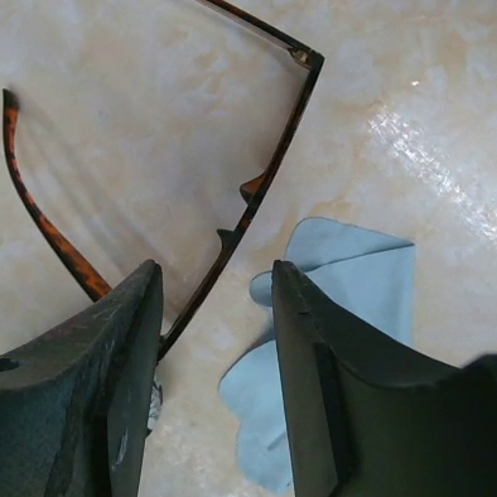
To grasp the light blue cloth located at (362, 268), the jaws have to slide right.
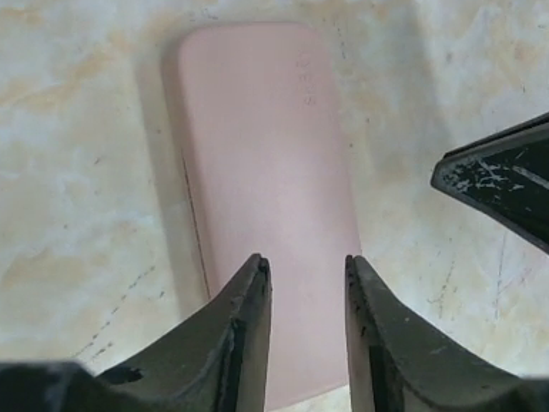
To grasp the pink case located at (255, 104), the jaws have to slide left.
